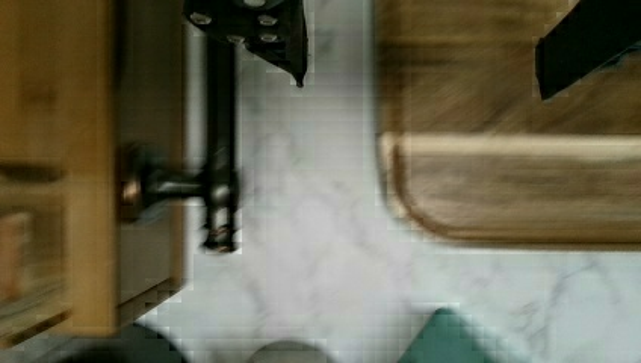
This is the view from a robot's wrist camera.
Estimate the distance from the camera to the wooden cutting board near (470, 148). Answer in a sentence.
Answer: The wooden cutting board near (470, 148) sits about 35.5 cm away.
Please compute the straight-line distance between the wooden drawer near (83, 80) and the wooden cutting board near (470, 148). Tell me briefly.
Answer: About 26.3 cm.
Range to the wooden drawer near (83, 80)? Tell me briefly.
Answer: 24.8 cm or so.
